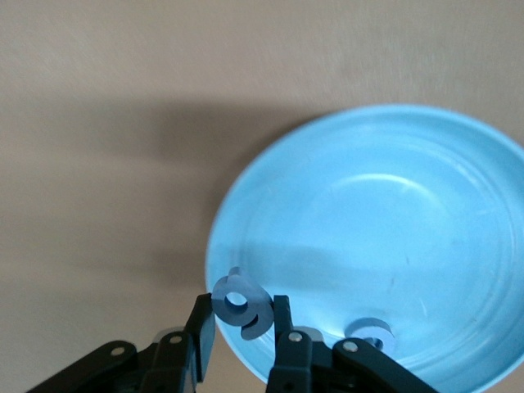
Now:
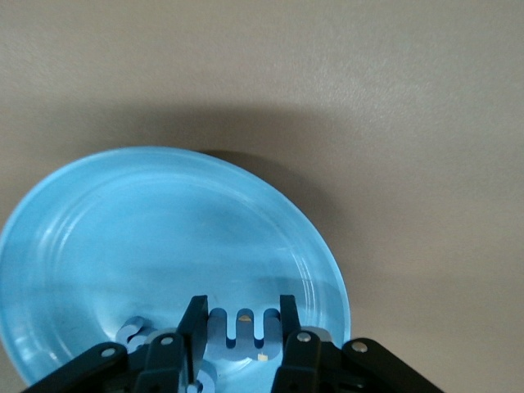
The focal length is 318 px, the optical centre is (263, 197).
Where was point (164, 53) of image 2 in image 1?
[396, 16]
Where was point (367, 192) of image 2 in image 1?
out of view
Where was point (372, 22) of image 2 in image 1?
out of view
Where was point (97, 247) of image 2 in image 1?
[298, 209]
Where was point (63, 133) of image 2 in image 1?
[278, 95]
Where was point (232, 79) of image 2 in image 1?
[461, 42]
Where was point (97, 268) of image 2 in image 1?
[293, 231]
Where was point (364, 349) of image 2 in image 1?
on the gripper
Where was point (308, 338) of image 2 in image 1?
on the gripper
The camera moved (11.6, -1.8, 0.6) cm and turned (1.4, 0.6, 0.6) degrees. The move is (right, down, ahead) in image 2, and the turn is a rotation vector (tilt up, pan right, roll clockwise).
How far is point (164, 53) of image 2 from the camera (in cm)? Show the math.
Match in image 1: (396, 16)
Lens distortion: small
With the camera's turn undone = (396, 16) rotated by (-1.4, -0.6, -0.6) degrees = (389, 26)
Shift in x = 389 − 164 = 225 px
Pixels from centre = 389 − 263 = 126 px
Depth = (focal length × move right − pixels from centre × move ahead) / shift = (318 × 11.6 − 126 × 0.6) / 225 = (3688.8 − 75.6) / 225 = 3613.2 / 225 = 16.1 cm
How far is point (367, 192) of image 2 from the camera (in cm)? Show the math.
Match in image 1: out of view, so can't triangulate
Depth ≈ 17.0 cm
